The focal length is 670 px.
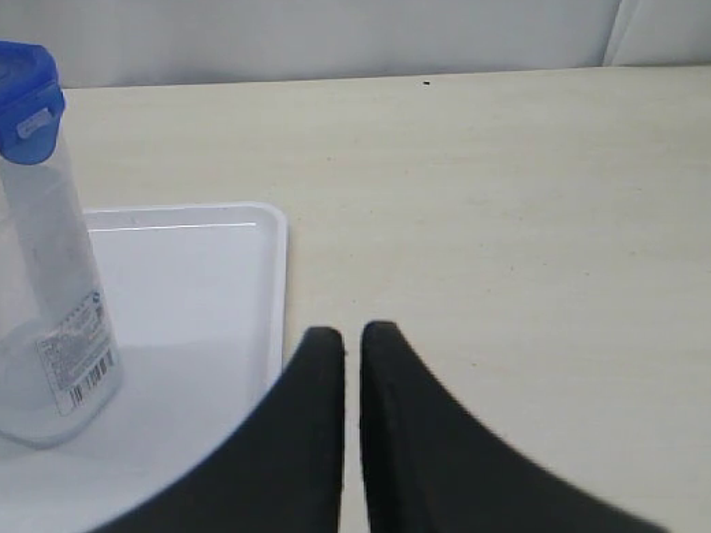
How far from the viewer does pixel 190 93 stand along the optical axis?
25.22 inches

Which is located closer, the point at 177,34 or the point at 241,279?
the point at 241,279

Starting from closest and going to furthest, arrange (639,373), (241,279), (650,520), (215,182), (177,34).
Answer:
(650,520)
(639,373)
(241,279)
(215,182)
(177,34)

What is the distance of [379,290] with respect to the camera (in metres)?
0.41

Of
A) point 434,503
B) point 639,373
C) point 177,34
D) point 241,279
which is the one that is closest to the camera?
point 434,503

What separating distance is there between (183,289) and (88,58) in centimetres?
35.9

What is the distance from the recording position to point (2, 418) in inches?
12.60

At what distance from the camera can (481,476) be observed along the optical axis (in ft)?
0.23

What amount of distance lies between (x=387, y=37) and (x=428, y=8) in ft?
0.15

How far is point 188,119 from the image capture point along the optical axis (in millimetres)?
596

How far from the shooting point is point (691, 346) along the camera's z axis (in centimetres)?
37.7

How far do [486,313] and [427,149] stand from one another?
0.640 ft

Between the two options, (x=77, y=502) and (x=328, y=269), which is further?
(x=328, y=269)

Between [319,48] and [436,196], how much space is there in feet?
0.79

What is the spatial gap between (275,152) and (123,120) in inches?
6.16

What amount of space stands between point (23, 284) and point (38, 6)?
0.46 meters

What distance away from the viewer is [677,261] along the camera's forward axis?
0.43m

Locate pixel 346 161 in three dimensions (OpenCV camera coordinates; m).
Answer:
(-0.007, -0.084, 0.533)

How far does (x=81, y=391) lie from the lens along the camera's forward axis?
324mm

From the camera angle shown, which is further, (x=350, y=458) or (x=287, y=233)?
(x=287, y=233)

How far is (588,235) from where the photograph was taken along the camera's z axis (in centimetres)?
45.3

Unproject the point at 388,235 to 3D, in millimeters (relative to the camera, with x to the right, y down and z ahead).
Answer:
(23, -21, 455)

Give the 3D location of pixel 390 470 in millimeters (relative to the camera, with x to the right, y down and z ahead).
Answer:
(4, 23, 80)
